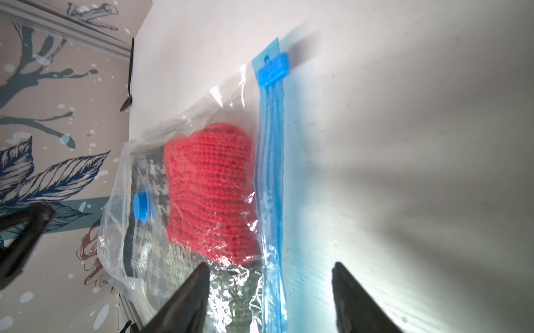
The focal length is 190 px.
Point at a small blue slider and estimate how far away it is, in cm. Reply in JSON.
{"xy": [274, 71], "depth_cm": 13.2}
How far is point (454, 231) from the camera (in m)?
0.087
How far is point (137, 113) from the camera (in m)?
0.505
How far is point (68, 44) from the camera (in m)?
0.533
